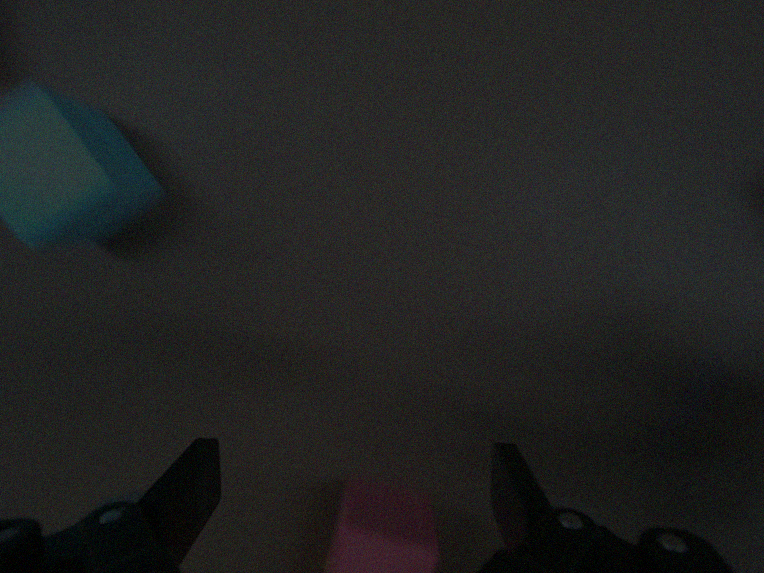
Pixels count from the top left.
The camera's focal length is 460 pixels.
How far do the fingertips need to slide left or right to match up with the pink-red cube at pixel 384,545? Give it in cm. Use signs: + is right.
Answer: +1.0
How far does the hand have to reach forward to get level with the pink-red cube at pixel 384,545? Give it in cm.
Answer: 10.8
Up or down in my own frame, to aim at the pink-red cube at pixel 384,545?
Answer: down
